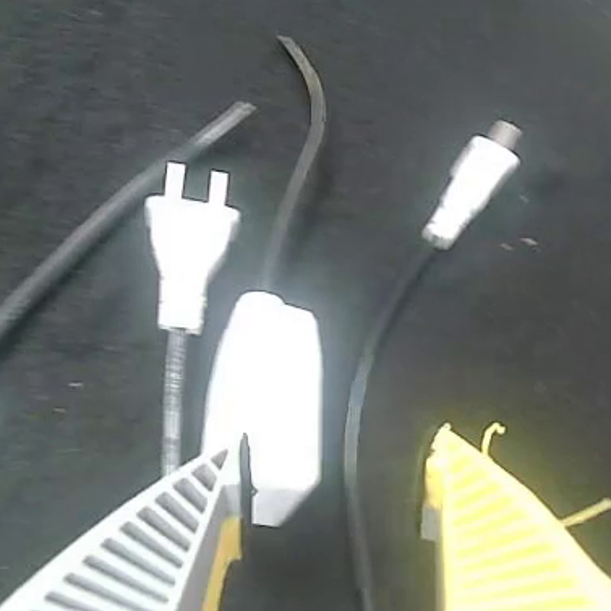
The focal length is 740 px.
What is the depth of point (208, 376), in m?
0.200
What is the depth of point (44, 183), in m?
0.215
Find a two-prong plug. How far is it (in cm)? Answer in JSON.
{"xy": [190, 248], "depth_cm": 20.7}
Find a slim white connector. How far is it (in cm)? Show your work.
Location: (474, 187)
Edges: (453, 169), (489, 199)
Size in the image = √((489 - 453)² + (199 - 169)²) = 47 px
Real size ≈ 1.7 cm
Distance = focal length × real size / size in the image = 740 × 1.7 / 47 = 26.8 cm
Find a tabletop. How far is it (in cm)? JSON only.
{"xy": [13, 38], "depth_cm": 23.8}
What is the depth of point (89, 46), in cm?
24.6
